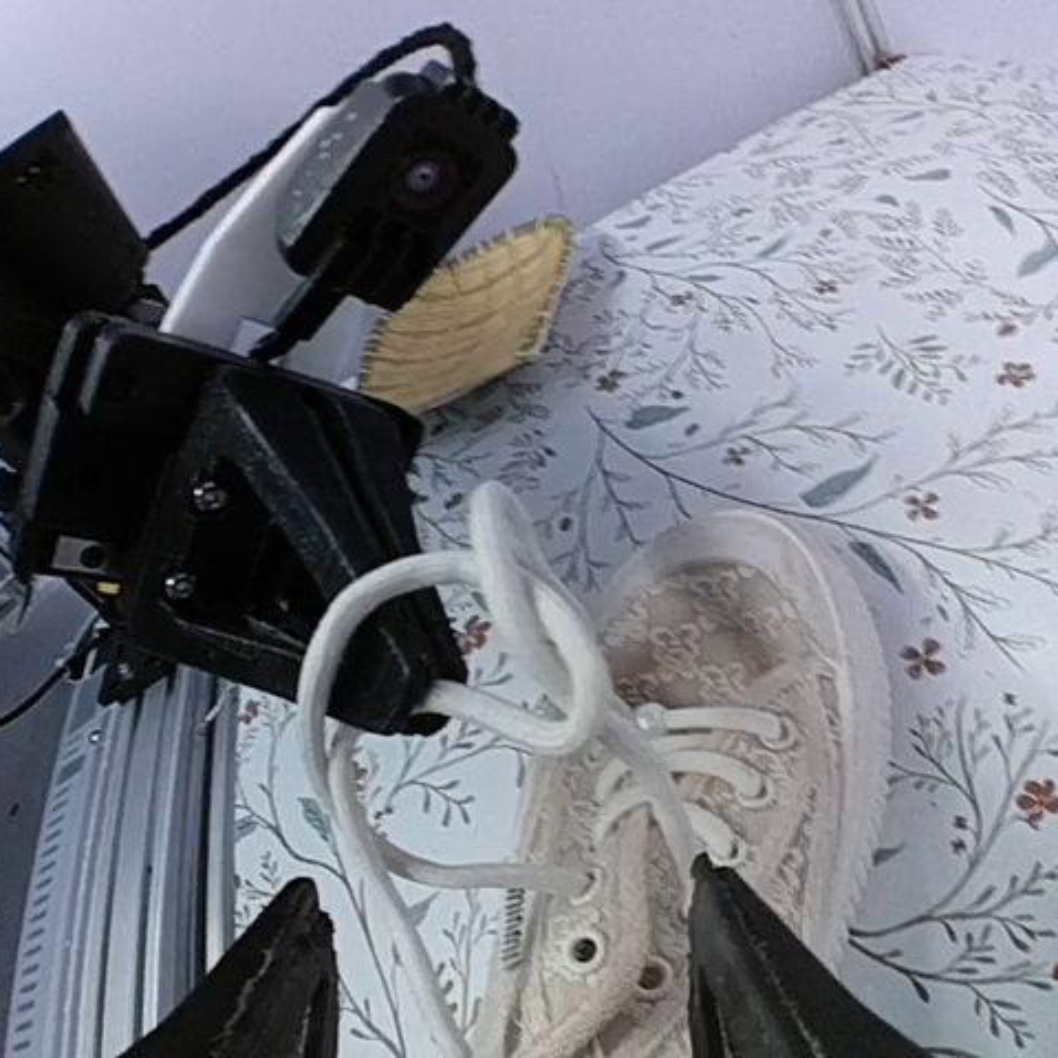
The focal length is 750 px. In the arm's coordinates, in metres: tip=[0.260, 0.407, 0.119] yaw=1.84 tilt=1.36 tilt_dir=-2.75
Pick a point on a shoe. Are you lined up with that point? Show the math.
Shoe: pixel (741, 748)
Going straight down, the gripper lands at: (649, 990)
Error right in the picture ≈ 0.027 m
Error up in the picture ≈ 0.052 m
Picture right, in the arm's axes = (cos(yaw), sin(yaw)) = (cos(1.84), sin(1.84)) = (-0.266, 0.964)
Picture up, in the arm's axes = (-sin(yaw), cos(yaw)) = (-0.964, -0.266)
Move = error right × picture right + error up × picture up = 0.027 × (-0.266, 0.964) + 0.052 × (-0.964, -0.266) = (-0.057, 0.012) m
Goal = tip + move = (0.260, 0.407) + (-0.057, 0.012) = (0.203, 0.419) m
Length of the move = √((-0.057)² + 0.012²) = 0.058 m
Lined up (within 0.02 m)? 0.058 ≥ 0.02, so no
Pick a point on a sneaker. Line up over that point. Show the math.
Sneaker: pixel (741, 644)
Going straight down, the gripper lands at: (649, 990)
Error right in the picture ≈ 0.033 m
Error up in the picture ≈ 0.088 m
Picture right, in the arm's axes = (cos(yaw), sin(yaw)) = (cos(1.84), sin(1.84)) = (-0.266, 0.964)
Picture up, in the arm's axes = (-sin(yaw), cos(yaw)) = (-0.964, -0.266)
Move = error right × picture right + error up × picture up = 0.033 × (-0.266, 0.964) + 0.088 × (-0.964, -0.266) = (-0.094, 0.008) m
Goal = tip + move = (0.260, 0.407) + (-0.094, 0.008) = (0.166, 0.415) m
Length of the move = √((-0.094)² + 0.008²) = 0.094 m
Already lined up (within 0.02 m)? 0.094 ≥ 0.02, so no
